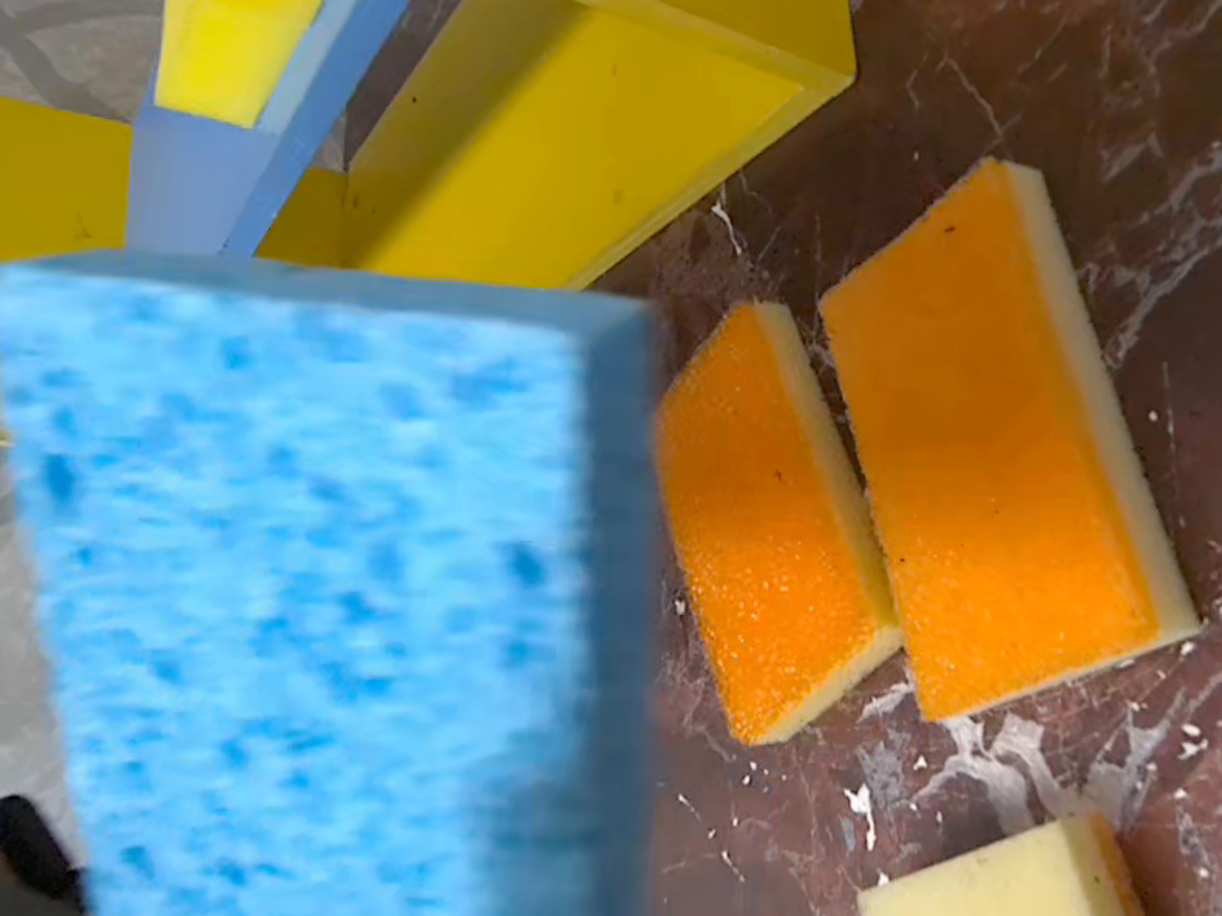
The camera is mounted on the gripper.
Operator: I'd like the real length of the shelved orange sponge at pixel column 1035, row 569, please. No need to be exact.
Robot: About 4 in
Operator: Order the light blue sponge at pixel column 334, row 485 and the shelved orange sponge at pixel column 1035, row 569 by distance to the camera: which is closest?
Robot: The light blue sponge
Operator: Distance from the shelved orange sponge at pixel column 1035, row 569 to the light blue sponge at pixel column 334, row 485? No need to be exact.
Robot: About 7 in
